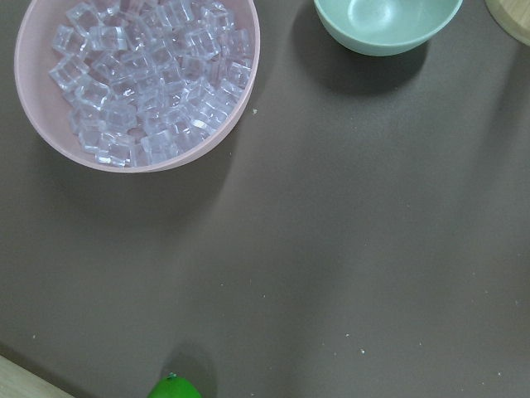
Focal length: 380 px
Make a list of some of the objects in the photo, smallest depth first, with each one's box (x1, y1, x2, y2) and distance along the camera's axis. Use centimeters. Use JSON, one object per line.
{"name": "clear plastic cube", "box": [141, 130, 178, 164], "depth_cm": 31.1}
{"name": "pink bowl", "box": [14, 0, 260, 173], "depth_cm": 32.4}
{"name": "clear plastic cube", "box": [95, 133, 134, 167], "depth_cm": 32.4}
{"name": "clear plastic cube", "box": [227, 62, 251, 89], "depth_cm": 32.7}
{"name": "clear plastic cube", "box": [52, 25, 87, 58], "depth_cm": 33.7}
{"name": "clear plastic cube", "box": [200, 2, 235, 34], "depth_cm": 33.8}
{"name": "clear plastic cube", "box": [66, 2, 101, 37], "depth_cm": 34.0}
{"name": "clear plastic cube", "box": [49, 56, 89, 91], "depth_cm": 34.1}
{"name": "clear plastic cube", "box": [101, 101, 137, 133], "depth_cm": 34.3}
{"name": "clear plastic cube", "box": [89, 27, 128, 51], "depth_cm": 34.4}
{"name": "clear plastic cube", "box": [186, 27, 221, 60], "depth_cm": 34.4}
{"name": "clear plastic cube", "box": [75, 78, 110, 109], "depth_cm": 34.6}
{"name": "clear plastic cube", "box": [181, 56, 210, 81], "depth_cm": 34.6}
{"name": "clear plastic cube", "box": [91, 52, 121, 80], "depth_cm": 35.0}
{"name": "clear plastic cube", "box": [124, 18, 153, 51], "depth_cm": 35.1}
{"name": "mint green bowl", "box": [314, 0, 462, 56], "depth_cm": 38.1}

